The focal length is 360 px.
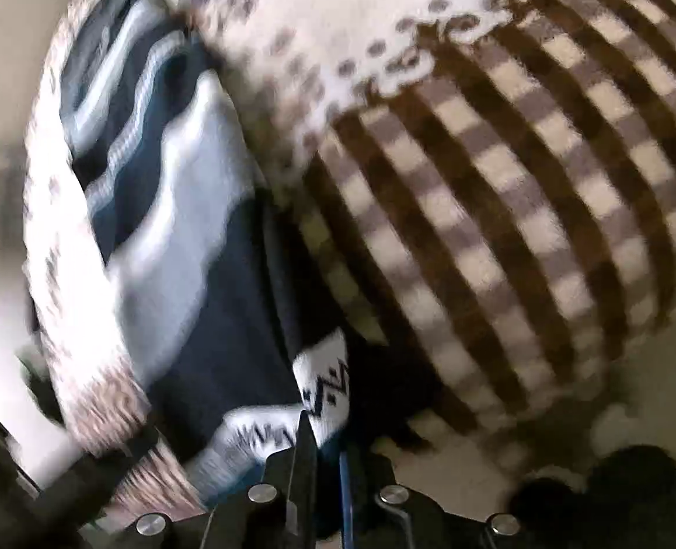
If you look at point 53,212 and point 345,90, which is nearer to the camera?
point 345,90

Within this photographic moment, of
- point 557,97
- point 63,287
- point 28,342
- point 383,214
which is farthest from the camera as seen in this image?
point 28,342

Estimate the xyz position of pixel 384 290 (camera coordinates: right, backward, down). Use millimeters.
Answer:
(23, -179, 8)

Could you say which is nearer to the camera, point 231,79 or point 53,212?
point 231,79

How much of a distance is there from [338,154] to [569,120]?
116 mm

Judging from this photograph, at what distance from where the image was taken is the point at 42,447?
133.0cm

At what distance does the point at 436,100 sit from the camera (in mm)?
156

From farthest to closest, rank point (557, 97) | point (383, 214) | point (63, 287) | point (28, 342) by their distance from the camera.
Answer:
point (28, 342), point (63, 287), point (383, 214), point (557, 97)

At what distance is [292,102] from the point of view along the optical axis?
20.4cm

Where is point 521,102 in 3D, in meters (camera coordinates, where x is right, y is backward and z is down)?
(0.080, -0.135, -0.079)

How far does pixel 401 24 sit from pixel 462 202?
10.6cm

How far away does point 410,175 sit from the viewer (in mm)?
166

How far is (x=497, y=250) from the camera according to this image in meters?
0.148

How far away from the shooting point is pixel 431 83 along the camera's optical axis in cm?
15.7

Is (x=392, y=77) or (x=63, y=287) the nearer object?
(x=392, y=77)

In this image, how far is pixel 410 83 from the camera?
162 mm

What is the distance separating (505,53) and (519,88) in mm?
20

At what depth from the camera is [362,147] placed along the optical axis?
179 millimetres

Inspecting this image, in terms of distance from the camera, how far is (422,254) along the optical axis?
0.166 meters

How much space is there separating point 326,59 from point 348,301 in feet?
0.468

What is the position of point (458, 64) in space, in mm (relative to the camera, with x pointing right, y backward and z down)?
(57, -148, -103)

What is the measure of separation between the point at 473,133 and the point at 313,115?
3.60 inches

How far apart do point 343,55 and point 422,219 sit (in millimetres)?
108
